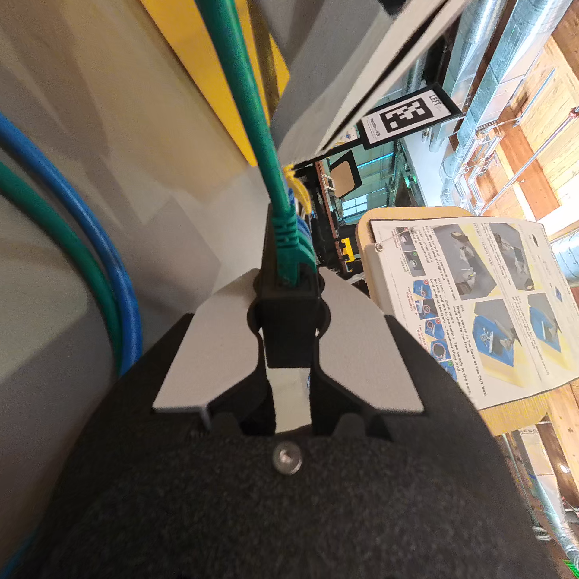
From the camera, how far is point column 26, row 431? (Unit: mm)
68 millimeters
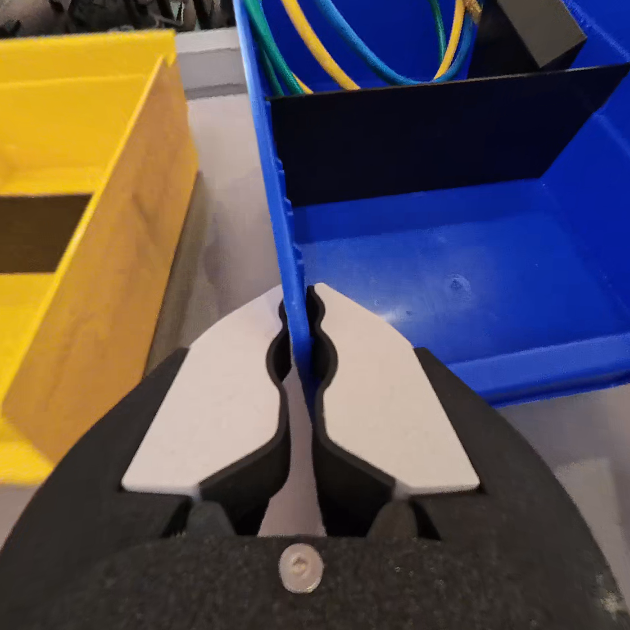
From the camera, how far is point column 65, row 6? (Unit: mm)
2361 millimeters
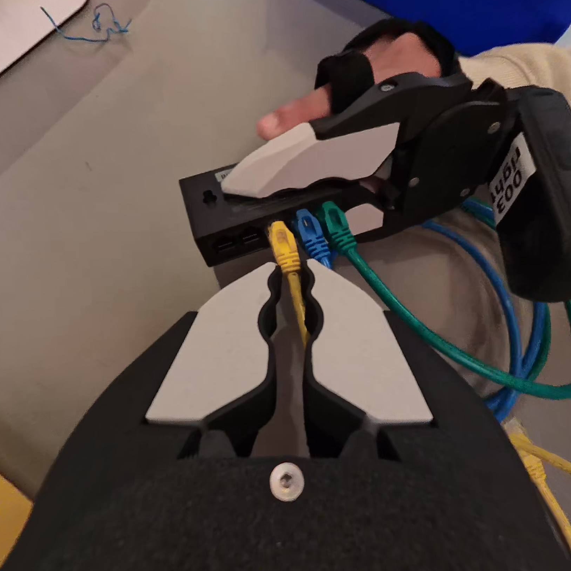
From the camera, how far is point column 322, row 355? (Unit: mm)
78 millimeters
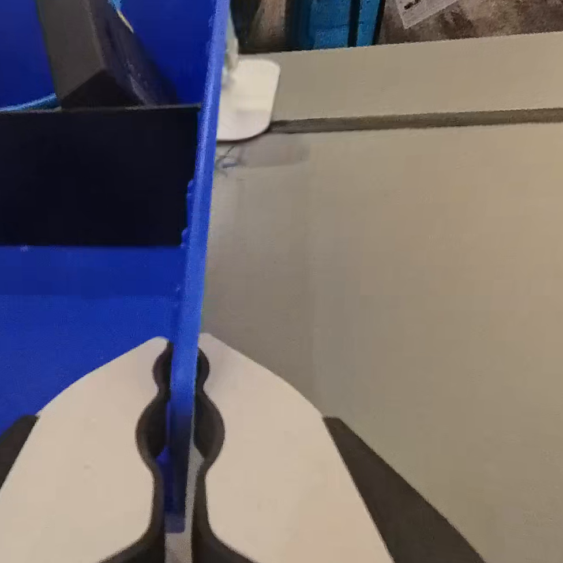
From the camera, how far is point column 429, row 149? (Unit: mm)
424 millimeters
